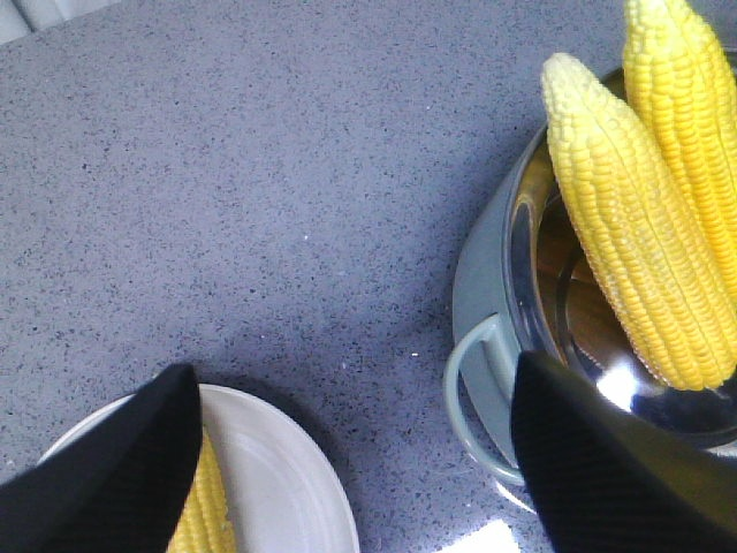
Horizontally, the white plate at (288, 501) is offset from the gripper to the left.
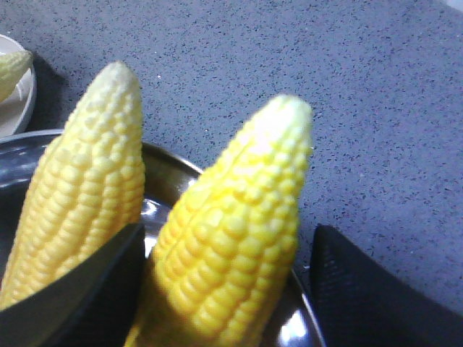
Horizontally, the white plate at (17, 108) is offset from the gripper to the left.
